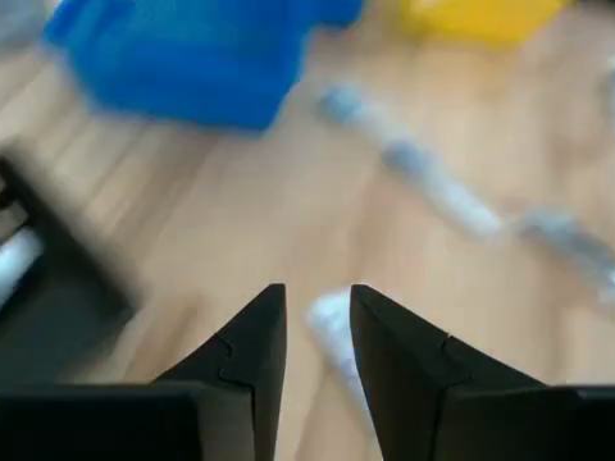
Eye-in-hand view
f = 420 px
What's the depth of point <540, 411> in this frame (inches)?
Close to 1.6 in.
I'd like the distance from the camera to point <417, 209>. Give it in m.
Around 0.291 m.
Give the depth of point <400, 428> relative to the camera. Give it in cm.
About 7.4 cm from the camera.
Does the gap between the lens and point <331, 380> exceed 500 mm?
no
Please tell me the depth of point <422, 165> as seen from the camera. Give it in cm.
Looks like 31.3 cm.
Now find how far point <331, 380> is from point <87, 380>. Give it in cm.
It comes to 12.1 cm.
